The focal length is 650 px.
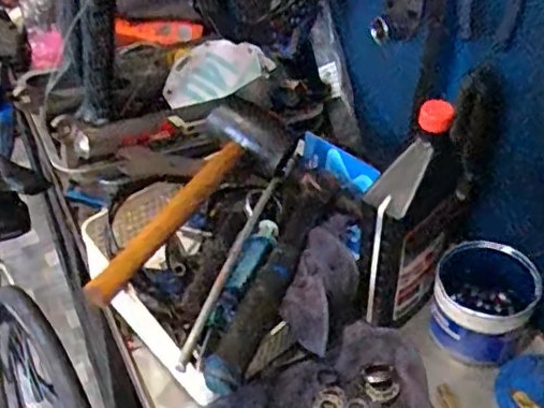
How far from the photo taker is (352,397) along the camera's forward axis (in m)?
0.672

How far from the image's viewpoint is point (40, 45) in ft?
3.422

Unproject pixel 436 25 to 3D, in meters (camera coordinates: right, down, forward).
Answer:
(0.178, -0.194, 0.712)

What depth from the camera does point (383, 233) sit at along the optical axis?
0.643 meters

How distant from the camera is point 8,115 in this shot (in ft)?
3.787

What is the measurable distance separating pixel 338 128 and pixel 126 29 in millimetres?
416

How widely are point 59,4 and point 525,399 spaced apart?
0.814 meters

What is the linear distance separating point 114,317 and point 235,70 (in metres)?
0.449

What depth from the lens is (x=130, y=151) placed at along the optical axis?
0.817m

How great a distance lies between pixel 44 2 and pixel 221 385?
0.830 m

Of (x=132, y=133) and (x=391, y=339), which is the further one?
(x=132, y=133)

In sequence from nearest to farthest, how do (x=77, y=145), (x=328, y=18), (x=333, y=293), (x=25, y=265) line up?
(x=333, y=293) < (x=77, y=145) < (x=328, y=18) < (x=25, y=265)

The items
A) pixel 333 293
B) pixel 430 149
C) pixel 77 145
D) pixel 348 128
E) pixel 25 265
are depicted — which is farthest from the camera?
pixel 25 265

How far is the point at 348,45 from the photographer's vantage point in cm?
93.5

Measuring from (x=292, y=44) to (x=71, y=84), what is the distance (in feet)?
1.053

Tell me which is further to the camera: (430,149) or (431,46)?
(431,46)

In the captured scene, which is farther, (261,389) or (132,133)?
(132,133)

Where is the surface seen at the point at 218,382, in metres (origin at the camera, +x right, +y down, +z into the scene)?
(-0.047, 0.157, 0.573)

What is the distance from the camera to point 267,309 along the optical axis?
64.8 centimetres

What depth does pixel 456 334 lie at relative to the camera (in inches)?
27.18

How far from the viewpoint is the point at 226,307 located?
0.641m

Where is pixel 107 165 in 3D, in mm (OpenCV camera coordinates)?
(-207, -48, 818)

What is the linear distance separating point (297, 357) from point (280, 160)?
238 mm
